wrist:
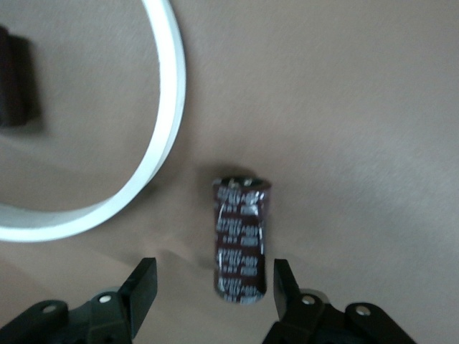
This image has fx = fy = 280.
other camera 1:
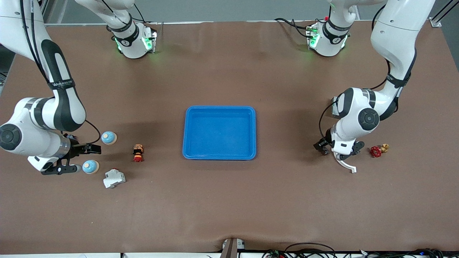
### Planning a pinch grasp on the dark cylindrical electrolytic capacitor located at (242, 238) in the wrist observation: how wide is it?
Around 2.5 cm.

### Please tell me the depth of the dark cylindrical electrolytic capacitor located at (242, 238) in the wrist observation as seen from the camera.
Around 13.8 cm.

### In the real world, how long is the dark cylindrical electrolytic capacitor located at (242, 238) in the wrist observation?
Around 6.7 cm.

